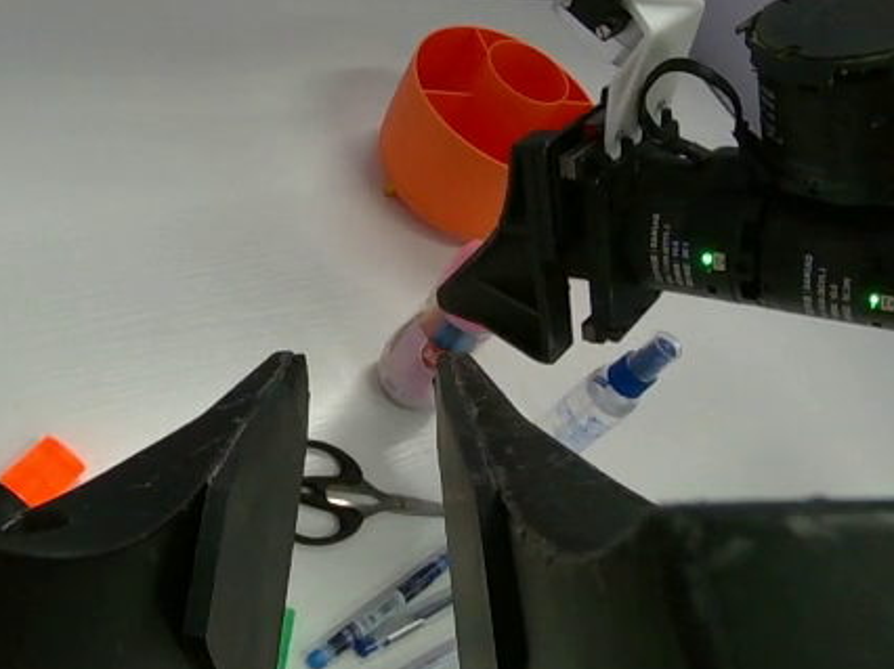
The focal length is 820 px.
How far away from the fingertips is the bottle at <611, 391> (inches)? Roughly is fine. 13
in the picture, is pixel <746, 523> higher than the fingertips no
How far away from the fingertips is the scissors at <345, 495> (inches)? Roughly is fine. 13
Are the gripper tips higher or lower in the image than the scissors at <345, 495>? higher
